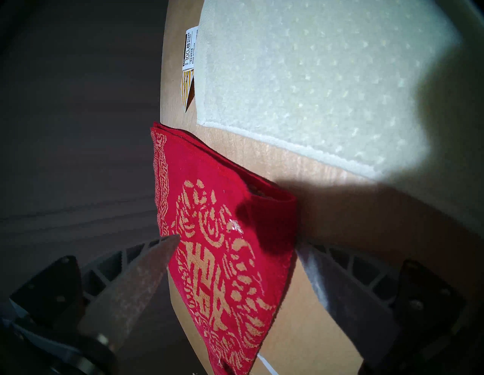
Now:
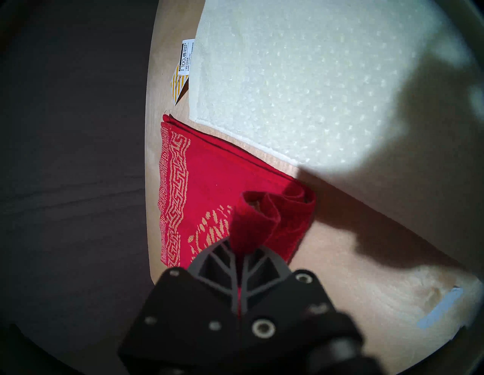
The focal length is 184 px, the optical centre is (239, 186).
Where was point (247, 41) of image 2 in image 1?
[261, 5]
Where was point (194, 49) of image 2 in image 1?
[198, 37]
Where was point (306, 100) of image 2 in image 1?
[366, 57]
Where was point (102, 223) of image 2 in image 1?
[128, 242]
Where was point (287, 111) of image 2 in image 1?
[333, 82]
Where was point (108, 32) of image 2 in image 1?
[128, 52]
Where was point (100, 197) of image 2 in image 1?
[126, 216]
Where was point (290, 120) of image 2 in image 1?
[340, 95]
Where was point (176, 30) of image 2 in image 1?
[183, 28]
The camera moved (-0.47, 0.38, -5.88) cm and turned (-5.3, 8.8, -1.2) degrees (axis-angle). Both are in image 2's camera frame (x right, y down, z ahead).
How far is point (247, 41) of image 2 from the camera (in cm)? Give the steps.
Match in image 1: (261, 5)
Lens distortion: too large to triangulate
Estimated depth ≈ 14.4 cm
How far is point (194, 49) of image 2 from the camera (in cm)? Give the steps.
Match in image 1: (198, 37)
Lens distortion: too large to triangulate
Estimated depth ≈ 18.8 cm
